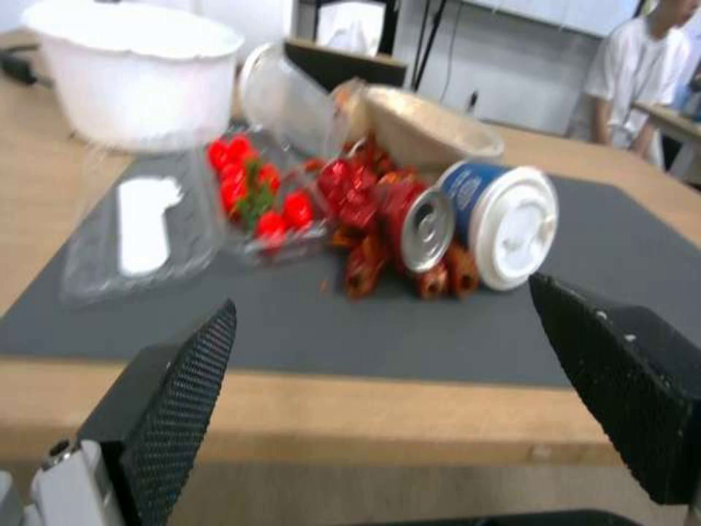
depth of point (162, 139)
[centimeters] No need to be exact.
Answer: It's 39cm away.
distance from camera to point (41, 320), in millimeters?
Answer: 218mm from the camera.
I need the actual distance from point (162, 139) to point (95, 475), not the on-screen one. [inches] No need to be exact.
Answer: Around 15in.
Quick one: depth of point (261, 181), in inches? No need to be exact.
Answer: Approximately 14in.
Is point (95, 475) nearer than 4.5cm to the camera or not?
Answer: Nope.
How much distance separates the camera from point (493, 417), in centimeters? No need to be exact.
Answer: 23cm, roughly.
